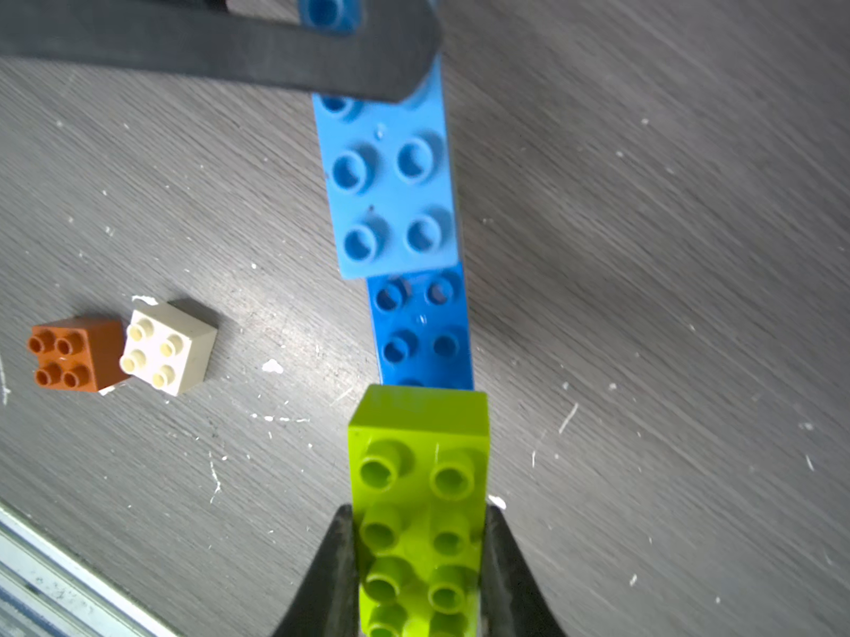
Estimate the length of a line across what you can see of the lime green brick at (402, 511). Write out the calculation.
Actual size ≈ 2.9 cm
Endpoints: (354, 511), (484, 511)
Size in the image = 484 - 354 = 130 px
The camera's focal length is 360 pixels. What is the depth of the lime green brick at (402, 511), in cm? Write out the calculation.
Distance = focal length * actual size / size in the image = 360 * 2.9 / 130 = 8.0 cm
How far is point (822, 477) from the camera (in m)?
0.164
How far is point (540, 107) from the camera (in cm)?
14.9
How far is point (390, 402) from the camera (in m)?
0.081
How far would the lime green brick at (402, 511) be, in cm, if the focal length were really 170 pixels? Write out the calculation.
Distance = focal length * actual size / size in the image = 170 * 2.9 / 130 = 3.8 cm
